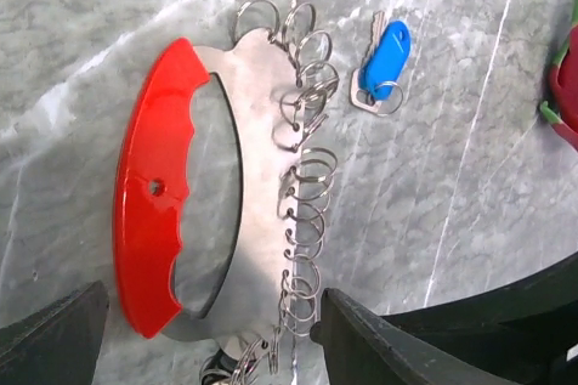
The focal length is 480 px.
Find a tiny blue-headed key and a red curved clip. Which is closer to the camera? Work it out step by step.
Tiny blue-headed key: at (384, 68), depth ~ 25.1 cm
Red curved clip: at (152, 187), depth ~ 18.7 cm
Compare the depths: 18.7 < 25.1
Closer: red curved clip
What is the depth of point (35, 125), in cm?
16.3
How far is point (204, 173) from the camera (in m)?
0.204
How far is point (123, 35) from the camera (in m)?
0.176
